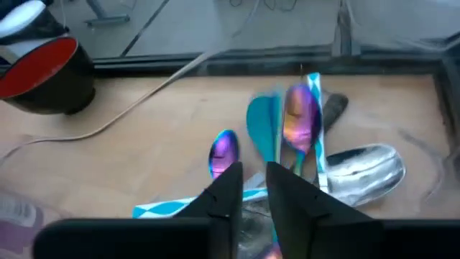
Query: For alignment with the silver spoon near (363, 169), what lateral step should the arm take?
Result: 88 millimeters right
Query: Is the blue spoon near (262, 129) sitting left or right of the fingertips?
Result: Right
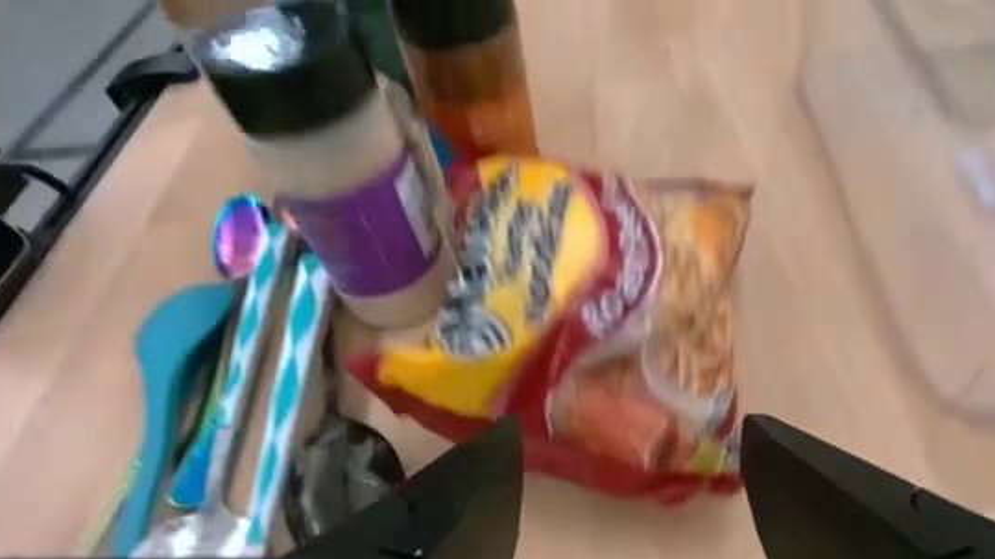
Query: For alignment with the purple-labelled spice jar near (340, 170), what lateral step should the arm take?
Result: 82 millimeters left
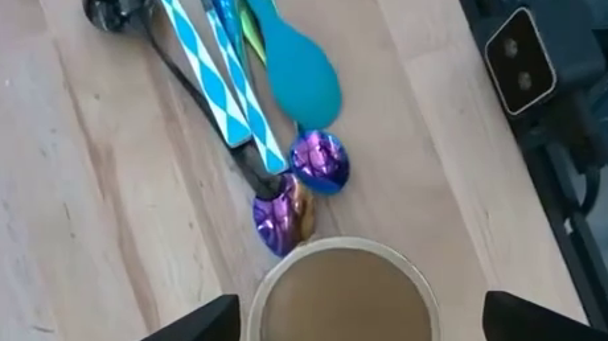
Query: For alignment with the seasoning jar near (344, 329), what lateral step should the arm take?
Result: 3 millimeters left
